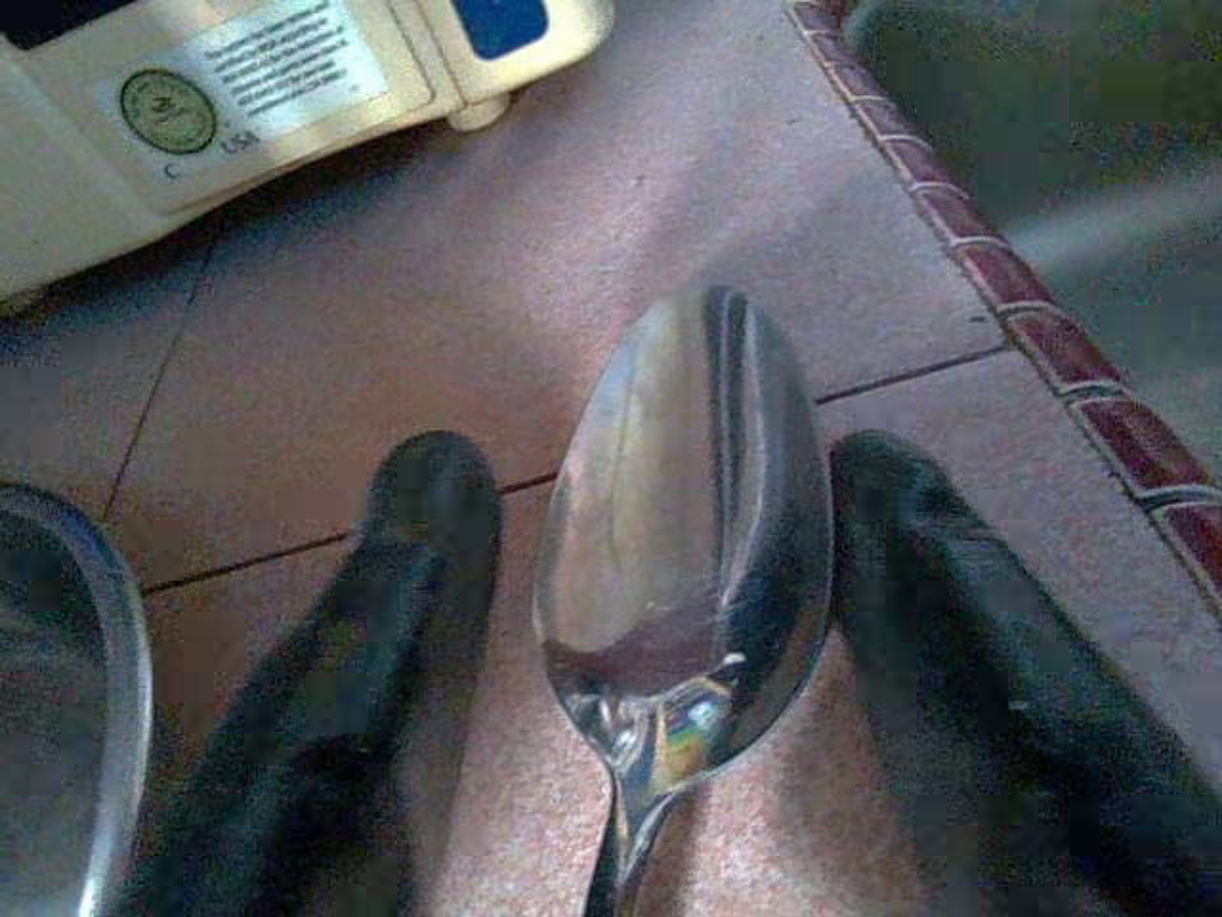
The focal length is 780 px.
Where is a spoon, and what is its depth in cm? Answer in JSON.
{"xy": [690, 554], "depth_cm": 9.5}
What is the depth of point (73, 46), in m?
0.160
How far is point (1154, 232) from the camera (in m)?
0.305
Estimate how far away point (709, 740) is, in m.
0.088
